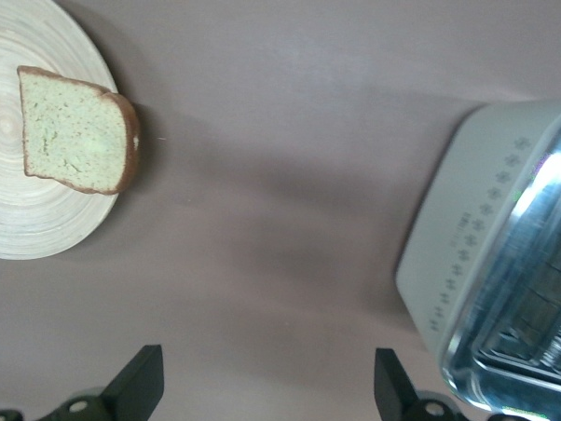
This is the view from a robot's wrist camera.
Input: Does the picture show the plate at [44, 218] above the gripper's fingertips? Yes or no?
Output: Yes.
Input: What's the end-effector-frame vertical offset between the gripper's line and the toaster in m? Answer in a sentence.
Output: To line the gripper up with the toaster in its own frame, it must move 0.014m up.
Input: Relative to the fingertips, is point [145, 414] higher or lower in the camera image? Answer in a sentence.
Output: In the camera image, point [145, 414] appears lower than the fingertips.
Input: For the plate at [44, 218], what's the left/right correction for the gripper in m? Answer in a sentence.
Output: Measured sideways from the fingers, the position of the plate is 0.286m left.
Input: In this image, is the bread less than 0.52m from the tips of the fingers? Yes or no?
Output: yes
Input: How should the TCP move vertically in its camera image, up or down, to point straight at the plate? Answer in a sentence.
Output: Per the wrist feed, pointing the jaws at the plate needs a move up.
